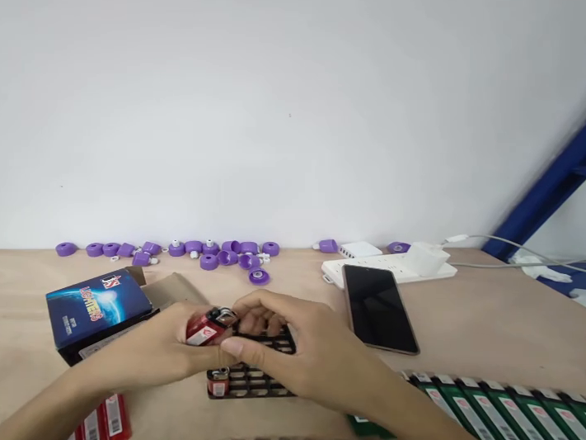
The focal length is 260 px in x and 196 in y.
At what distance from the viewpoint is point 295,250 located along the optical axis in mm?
626

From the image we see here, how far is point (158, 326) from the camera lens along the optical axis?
194mm

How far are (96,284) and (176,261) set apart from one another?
19.4cm

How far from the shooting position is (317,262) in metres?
0.602

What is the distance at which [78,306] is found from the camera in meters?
0.280

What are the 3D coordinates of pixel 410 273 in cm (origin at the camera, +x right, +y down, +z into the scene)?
(20.1, 12.8, 57.9)

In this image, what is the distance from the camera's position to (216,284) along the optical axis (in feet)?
1.541

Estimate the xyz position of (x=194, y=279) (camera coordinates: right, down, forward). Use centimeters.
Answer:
(-18.4, 15.5, 46.9)

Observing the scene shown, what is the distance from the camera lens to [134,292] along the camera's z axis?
32.7 centimetres

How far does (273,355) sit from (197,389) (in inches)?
7.89

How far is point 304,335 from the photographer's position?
0.686ft

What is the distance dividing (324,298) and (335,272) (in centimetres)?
6.9

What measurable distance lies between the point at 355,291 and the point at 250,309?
1.381m

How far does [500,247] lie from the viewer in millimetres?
751

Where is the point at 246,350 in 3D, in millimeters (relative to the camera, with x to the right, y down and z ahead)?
(-35, 129, 196)

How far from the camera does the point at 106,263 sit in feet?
1.551

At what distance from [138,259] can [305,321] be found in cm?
40.2
